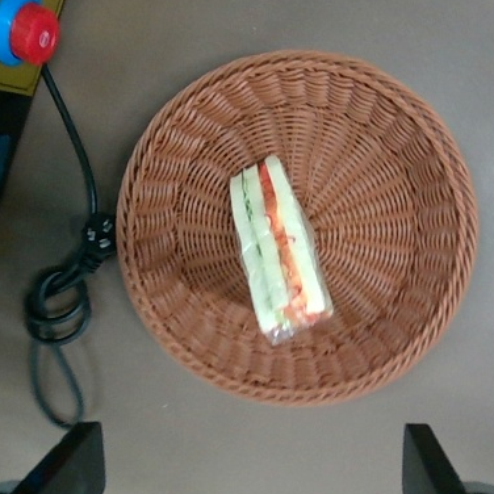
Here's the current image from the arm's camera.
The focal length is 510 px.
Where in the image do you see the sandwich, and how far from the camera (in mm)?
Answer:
column 280, row 251, 374 millimetres
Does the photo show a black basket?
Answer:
No.
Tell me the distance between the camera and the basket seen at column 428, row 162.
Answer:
410 millimetres.
